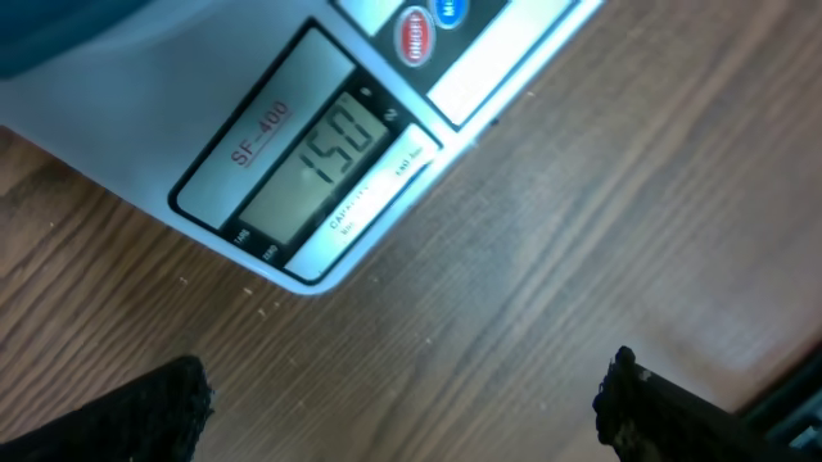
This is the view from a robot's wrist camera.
Relative to the gripper's fingertips, the white scale seen at (153, 116) is positioned 0.068 m left, 0.052 m up and 0.041 m forward.
